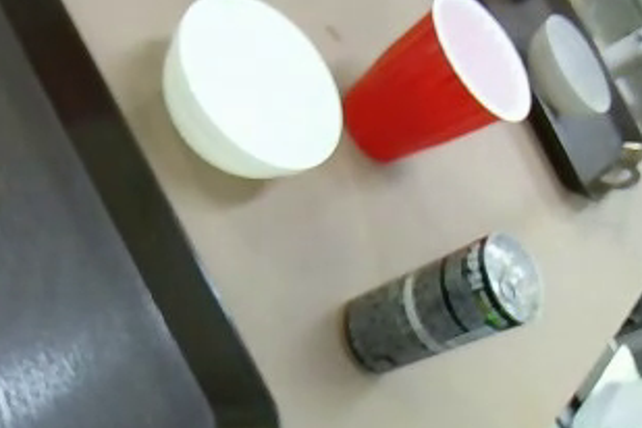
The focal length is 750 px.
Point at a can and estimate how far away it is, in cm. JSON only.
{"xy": [478, 291], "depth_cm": 36.8}
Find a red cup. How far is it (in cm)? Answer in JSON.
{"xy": [451, 77], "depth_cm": 43.3}
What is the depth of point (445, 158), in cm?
58.9
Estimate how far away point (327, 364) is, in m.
0.438
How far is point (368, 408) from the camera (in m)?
0.448
